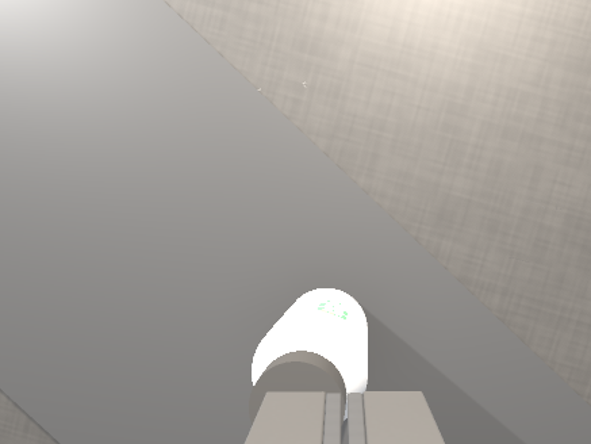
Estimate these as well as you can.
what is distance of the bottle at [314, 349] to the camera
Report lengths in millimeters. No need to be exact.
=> Approx. 167 millimeters
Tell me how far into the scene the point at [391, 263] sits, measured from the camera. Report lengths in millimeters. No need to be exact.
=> Approx. 259 millimeters
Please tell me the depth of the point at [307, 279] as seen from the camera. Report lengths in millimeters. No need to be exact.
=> Approx. 266 millimeters
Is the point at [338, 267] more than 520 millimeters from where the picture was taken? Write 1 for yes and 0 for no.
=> 0
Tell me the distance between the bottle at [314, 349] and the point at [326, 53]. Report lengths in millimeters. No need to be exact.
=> Approx. 163 millimeters
